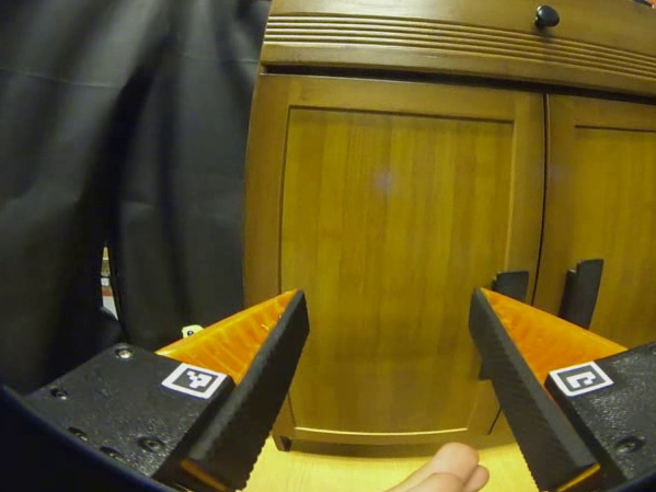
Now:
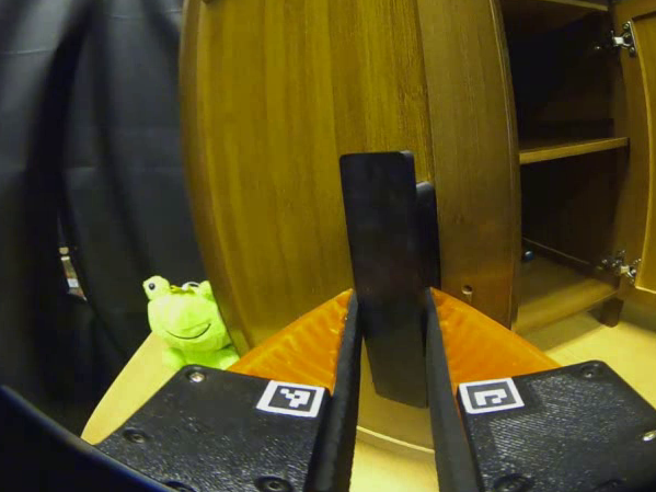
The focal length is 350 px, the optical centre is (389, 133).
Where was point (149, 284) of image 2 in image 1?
[188, 330]
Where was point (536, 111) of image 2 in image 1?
hidden
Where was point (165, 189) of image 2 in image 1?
[220, 235]
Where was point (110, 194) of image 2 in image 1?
[162, 231]
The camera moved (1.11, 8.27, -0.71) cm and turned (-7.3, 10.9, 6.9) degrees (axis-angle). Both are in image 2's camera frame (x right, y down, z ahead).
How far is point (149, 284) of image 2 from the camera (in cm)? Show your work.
Same point in image 1: (188, 330)
Lens distortion: too large to triangulate
Depth by eye ≈ 36.8 cm
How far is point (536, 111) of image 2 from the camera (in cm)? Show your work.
Same point in image 1: hidden, so can't triangulate
Depth by eye ≈ 62.6 cm
